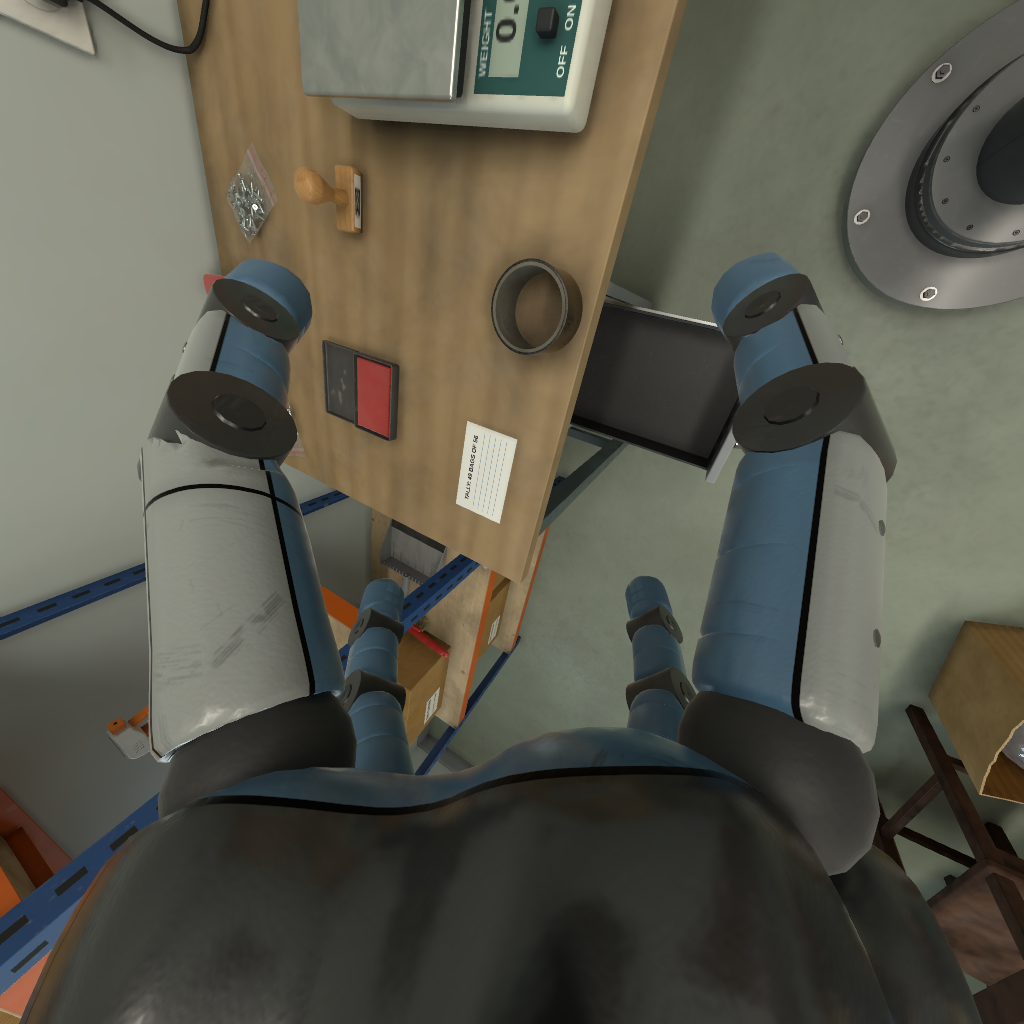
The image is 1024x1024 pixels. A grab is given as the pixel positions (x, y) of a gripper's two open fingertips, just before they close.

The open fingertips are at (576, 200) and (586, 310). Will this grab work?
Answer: No

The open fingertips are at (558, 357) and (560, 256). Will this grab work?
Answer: Yes

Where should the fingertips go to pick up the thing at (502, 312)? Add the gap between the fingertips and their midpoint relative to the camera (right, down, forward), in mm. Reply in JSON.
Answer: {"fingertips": [[544, 285], [550, 250]], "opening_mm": 30, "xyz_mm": [35, -241, 372]}

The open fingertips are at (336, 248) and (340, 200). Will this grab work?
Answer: No

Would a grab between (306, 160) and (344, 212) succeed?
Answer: Yes

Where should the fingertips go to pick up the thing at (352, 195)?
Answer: [[318, 227], [330, 152]]

